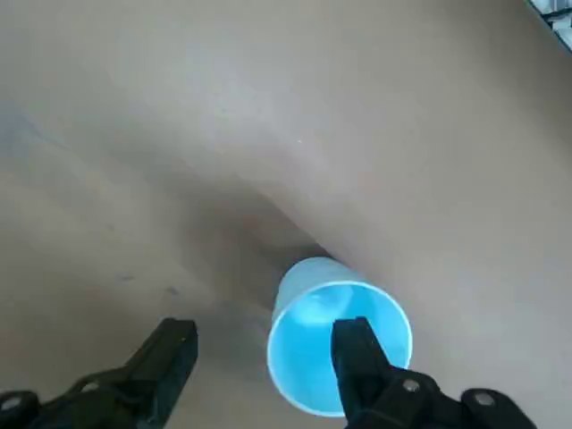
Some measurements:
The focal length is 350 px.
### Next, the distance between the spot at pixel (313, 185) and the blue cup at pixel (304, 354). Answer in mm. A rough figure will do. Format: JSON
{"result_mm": 113}

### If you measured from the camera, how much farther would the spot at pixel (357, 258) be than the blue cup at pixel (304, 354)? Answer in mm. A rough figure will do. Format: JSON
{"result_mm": 35}

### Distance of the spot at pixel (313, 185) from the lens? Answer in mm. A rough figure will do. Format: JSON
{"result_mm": 244}

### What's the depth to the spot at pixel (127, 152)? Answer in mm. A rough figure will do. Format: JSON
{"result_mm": 231}

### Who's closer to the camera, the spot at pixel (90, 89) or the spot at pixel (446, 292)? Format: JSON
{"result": "spot at pixel (90, 89)"}

